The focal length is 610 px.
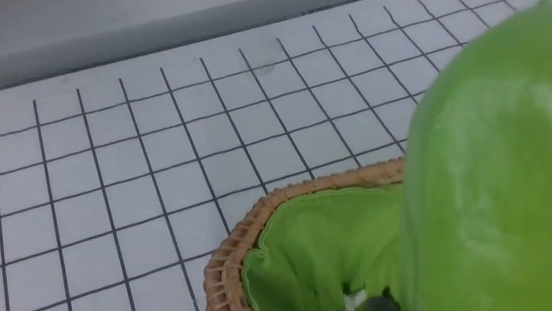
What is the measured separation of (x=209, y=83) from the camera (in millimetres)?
594

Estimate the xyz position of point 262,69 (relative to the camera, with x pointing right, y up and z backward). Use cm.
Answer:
(-1.3, 8.3, -60.4)

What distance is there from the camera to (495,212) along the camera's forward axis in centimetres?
8.6

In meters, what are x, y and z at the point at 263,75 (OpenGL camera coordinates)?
(-0.012, 0.077, -0.599)

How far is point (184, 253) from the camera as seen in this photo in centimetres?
45.1

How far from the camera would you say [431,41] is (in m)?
0.618

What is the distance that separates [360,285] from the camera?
35.4cm

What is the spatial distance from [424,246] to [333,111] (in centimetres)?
46.2

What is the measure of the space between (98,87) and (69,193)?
139mm

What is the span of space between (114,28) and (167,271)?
331 mm

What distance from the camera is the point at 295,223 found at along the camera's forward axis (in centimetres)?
31.3

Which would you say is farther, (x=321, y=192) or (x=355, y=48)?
(x=355, y=48)

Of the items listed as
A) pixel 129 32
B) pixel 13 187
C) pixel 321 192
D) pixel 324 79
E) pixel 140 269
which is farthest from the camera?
pixel 129 32

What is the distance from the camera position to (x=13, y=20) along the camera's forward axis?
690 mm

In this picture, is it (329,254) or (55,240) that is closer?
(329,254)

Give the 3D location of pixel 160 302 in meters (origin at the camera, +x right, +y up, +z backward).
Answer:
(-0.080, -0.102, -0.421)

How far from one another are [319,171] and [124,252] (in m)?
0.165

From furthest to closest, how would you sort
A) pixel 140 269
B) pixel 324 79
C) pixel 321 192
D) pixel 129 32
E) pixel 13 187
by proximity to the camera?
pixel 129 32 → pixel 324 79 → pixel 13 187 → pixel 140 269 → pixel 321 192

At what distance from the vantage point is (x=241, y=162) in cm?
51.5

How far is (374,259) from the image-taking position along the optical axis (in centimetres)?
33.9

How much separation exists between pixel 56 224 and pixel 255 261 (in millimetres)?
246

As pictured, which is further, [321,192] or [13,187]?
[13,187]
